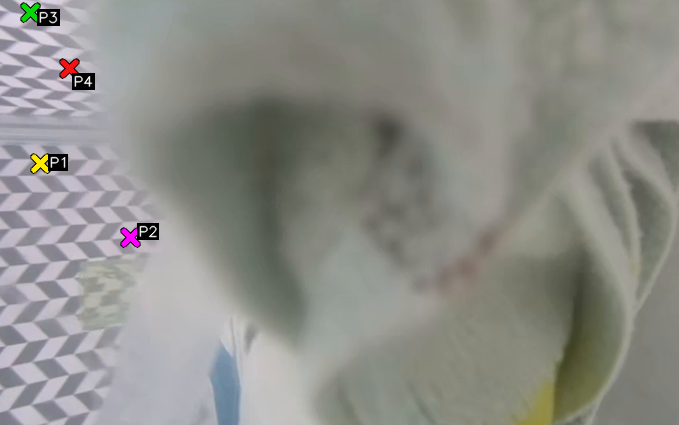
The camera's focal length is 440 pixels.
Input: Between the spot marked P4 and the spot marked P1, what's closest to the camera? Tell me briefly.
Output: Looks like the spot marked P4.
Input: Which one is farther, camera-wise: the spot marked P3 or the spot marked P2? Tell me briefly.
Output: Farther: the spot marked P2
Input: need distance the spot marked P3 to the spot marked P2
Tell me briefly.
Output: Estimated: 34 cm.
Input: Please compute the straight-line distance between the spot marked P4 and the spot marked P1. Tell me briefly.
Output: I get 18 cm.
